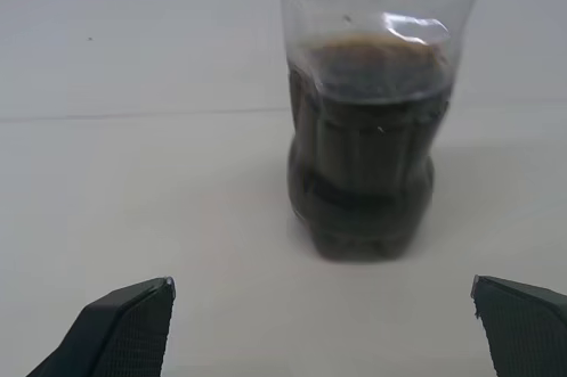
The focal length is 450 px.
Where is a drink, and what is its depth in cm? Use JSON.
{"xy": [361, 167], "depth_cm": 17.0}
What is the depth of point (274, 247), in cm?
21.0
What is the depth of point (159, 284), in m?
0.096
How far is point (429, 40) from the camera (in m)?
0.148
